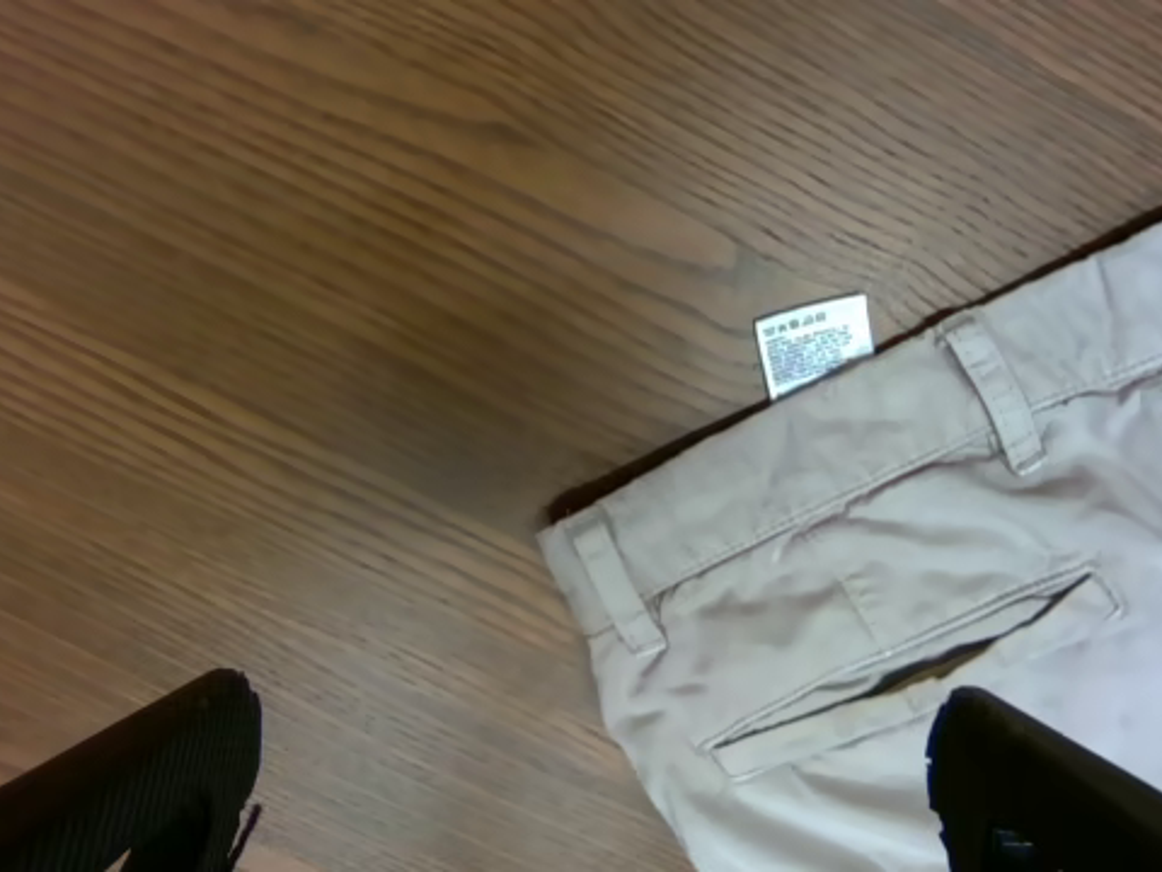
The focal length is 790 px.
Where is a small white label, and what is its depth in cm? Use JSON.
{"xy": [814, 345], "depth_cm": 25.8}
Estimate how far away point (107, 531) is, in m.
0.278
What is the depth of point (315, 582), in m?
0.281
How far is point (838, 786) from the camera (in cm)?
29.6
